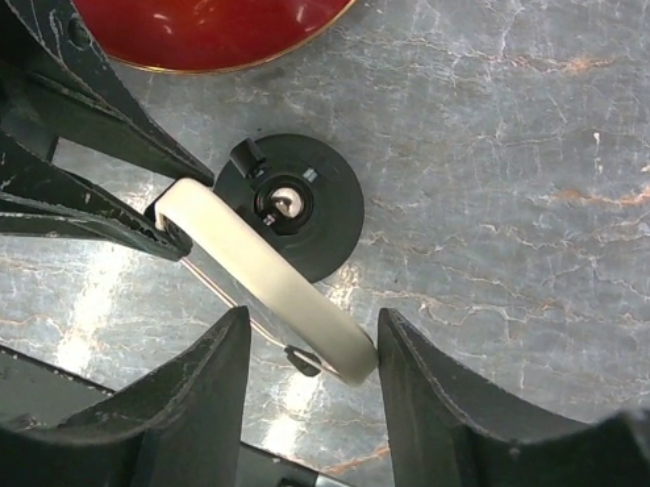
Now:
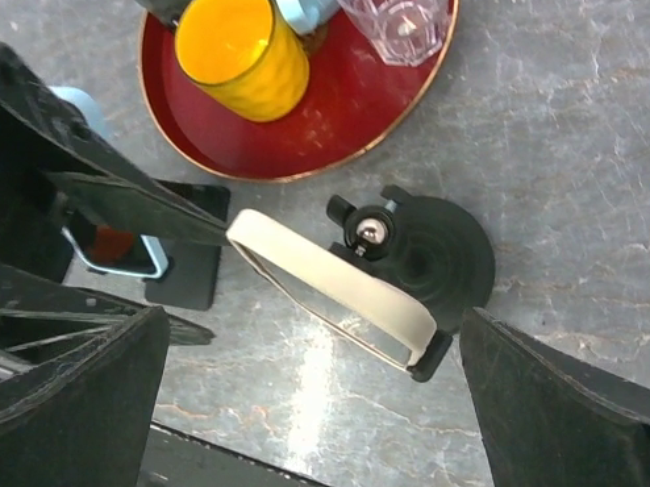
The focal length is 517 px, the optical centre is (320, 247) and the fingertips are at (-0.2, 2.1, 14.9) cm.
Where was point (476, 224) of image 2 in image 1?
[354, 176]
